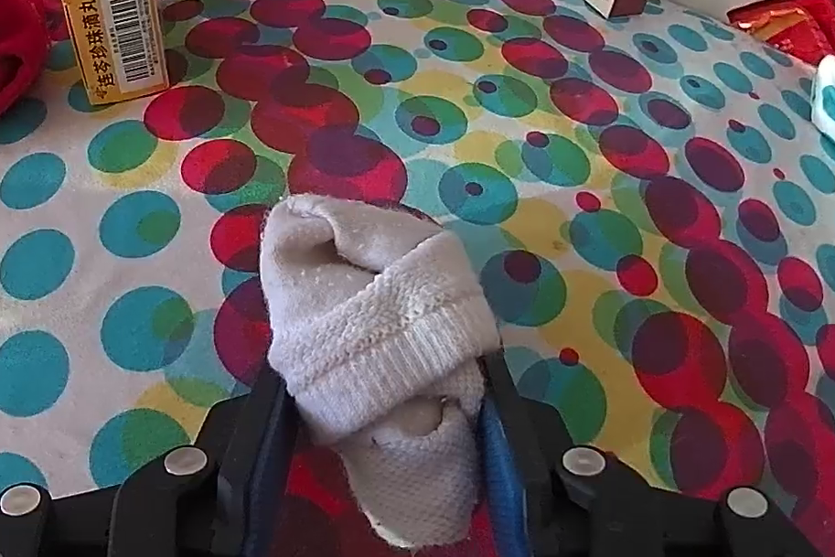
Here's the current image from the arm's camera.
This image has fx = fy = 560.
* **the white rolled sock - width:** 3 cm.
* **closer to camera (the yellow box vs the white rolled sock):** The white rolled sock.
